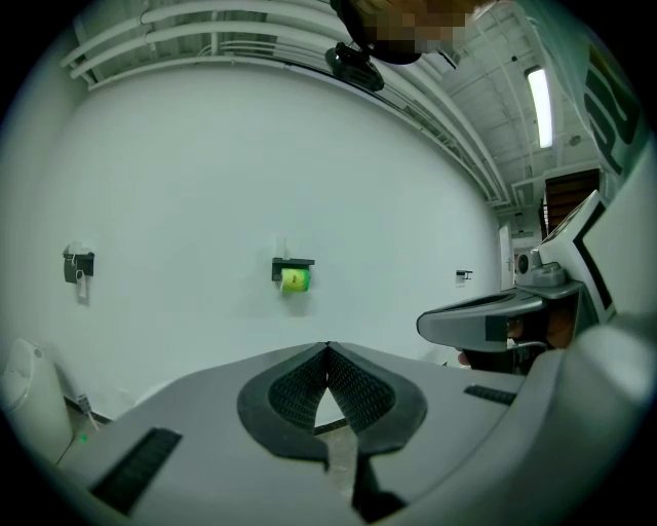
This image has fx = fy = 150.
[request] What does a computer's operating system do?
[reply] It manages the computer's hardware and lets other programs run on it.
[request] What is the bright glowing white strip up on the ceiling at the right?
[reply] A ceiling light
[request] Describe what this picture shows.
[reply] A wide fisheye view from a gripper shows a white wall with small dark holders on it, one holding a yellow-green roll, with pipes overhead and grey and white equipment at the right.
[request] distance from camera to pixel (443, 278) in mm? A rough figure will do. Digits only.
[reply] 1259
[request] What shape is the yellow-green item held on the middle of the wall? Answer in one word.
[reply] Cylinder
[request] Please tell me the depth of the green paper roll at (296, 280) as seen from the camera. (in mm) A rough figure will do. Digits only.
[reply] 582
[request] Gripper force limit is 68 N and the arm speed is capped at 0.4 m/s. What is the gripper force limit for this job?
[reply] The gripper force limit is 68 N.
